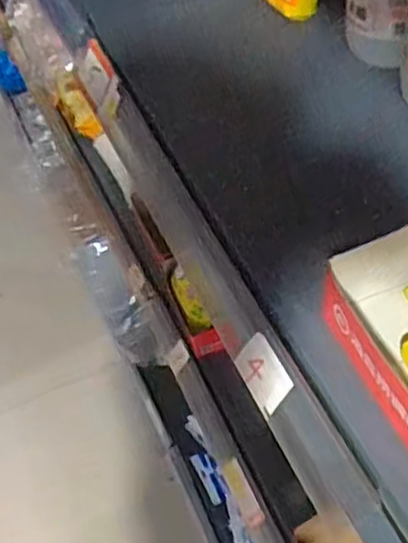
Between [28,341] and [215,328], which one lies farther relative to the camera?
[28,341]

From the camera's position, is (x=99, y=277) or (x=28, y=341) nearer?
(x=99, y=277)

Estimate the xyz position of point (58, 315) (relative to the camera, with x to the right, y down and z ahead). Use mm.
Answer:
(-400, 125, 1873)

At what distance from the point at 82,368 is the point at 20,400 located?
0.246m

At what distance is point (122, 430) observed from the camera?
1674mm

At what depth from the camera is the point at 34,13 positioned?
1546mm

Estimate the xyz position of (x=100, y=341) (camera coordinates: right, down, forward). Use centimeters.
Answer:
(-24.7, 16.9, 161.5)

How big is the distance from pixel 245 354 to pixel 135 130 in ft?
2.071

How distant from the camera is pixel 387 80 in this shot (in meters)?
0.641

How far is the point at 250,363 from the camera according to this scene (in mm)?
481

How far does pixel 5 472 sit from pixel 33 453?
0.103 m

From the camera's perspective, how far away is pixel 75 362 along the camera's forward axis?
5.596 feet

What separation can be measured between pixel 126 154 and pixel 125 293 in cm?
49.7

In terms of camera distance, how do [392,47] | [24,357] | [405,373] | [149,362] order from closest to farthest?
1. [405,373]
2. [392,47]
3. [149,362]
4. [24,357]

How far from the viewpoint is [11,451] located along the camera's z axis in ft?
6.006

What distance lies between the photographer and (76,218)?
73.97 inches

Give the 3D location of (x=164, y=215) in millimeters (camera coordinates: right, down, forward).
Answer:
(-71, -99, 1228)

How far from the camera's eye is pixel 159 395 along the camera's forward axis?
1546 millimetres

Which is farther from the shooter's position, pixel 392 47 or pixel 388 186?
pixel 388 186

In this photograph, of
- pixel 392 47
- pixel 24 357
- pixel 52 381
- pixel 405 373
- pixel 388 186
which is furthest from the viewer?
pixel 24 357

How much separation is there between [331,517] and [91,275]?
1100 mm

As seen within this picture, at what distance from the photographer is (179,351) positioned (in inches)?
40.29

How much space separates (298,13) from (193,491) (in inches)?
44.84
